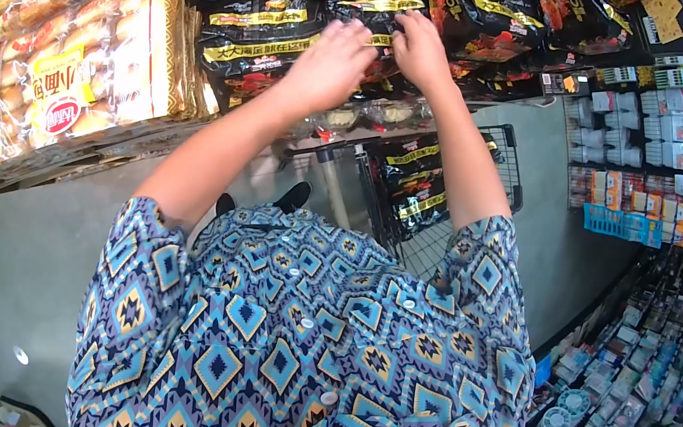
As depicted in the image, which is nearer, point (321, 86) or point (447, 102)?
point (321, 86)

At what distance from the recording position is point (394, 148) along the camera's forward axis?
2.713ft

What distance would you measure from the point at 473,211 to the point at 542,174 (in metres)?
2.220

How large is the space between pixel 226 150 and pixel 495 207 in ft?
1.150

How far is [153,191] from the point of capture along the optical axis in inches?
10.34

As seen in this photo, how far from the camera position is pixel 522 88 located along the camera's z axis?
0.701m

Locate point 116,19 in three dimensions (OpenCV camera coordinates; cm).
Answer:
(-26.5, -22.8, 22.0)

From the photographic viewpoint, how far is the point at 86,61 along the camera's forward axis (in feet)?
0.707

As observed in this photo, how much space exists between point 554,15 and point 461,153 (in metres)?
0.368

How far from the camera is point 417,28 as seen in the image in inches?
14.99

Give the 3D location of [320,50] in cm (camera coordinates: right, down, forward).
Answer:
(-2.6, -21.8, 36.0)

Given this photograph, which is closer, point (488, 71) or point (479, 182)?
point (479, 182)

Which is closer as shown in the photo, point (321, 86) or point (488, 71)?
point (321, 86)

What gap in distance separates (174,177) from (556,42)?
676 mm

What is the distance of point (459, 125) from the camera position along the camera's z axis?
390 mm

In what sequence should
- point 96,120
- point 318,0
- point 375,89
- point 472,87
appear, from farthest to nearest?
point 472,87 > point 375,89 > point 318,0 > point 96,120

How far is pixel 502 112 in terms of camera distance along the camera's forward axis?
175.7 cm

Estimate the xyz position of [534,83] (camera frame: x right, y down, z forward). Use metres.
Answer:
(0.577, -0.368, 0.680)

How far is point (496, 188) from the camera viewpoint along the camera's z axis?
0.379m

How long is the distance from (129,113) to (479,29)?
51.4 centimetres

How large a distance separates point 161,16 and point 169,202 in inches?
8.46

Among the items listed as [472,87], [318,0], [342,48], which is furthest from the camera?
[472,87]

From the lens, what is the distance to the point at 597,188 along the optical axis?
1.792 metres
